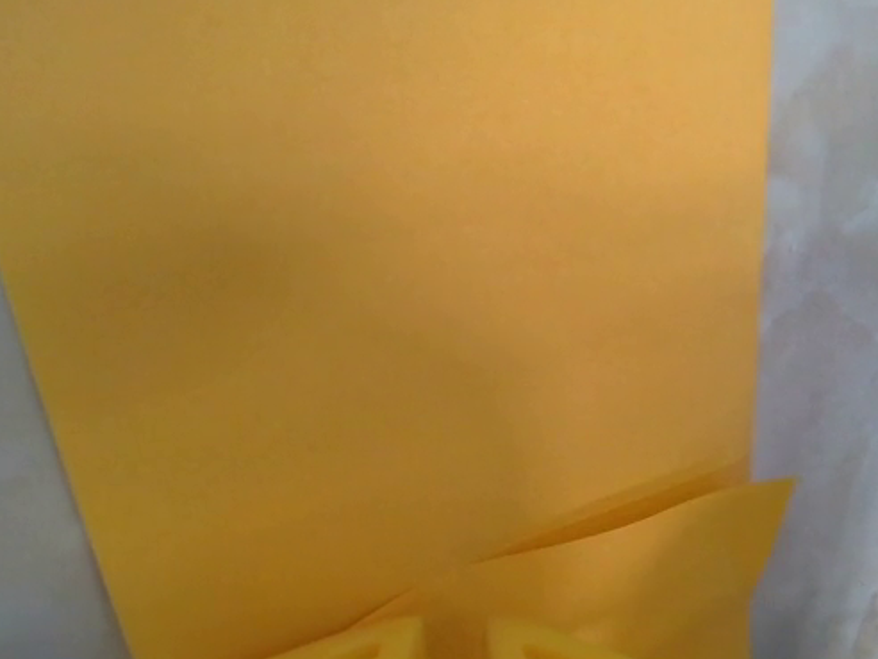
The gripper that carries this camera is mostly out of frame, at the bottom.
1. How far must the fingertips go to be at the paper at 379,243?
Right now, the paper at 379,243 is 5.4 centimetres from the gripper tips.
